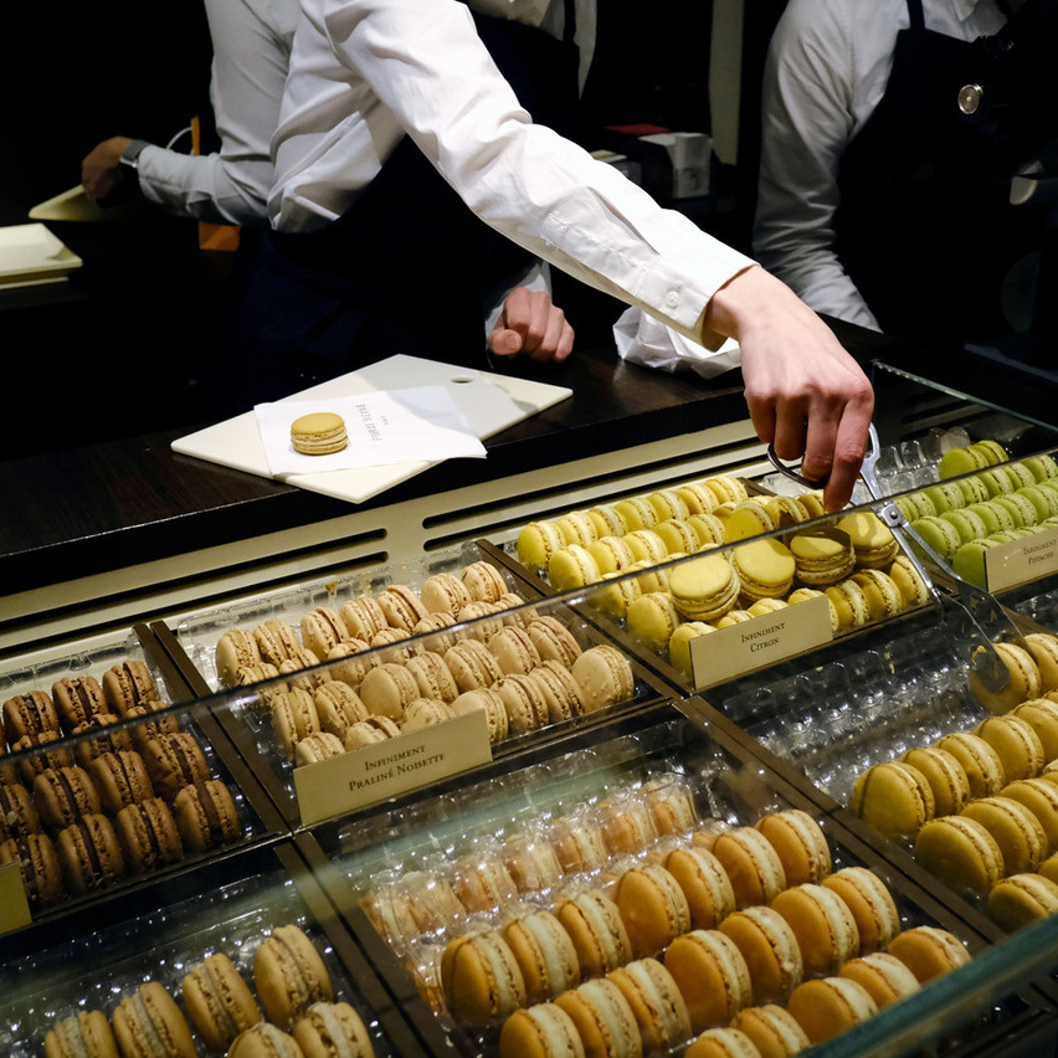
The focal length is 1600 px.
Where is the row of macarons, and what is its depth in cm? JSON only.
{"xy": [450, 693], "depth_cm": 84.4}
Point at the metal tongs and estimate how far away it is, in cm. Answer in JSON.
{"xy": [905, 538], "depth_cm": 93.0}
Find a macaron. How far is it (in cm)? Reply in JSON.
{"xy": [766, 950], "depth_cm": 72.5}
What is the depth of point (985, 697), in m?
0.89
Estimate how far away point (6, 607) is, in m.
0.97
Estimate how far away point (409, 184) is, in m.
1.24
